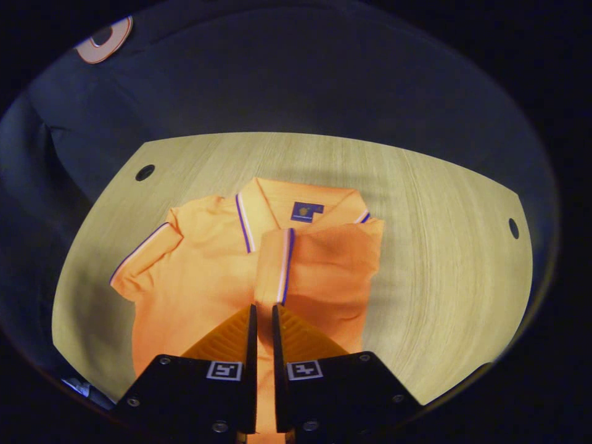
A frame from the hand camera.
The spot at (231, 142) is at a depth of 35.3 centimeters.
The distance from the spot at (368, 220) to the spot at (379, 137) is 20.2 centimeters.
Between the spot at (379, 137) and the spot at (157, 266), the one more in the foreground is the spot at (157, 266).
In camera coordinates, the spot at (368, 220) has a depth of 24.0 centimeters.
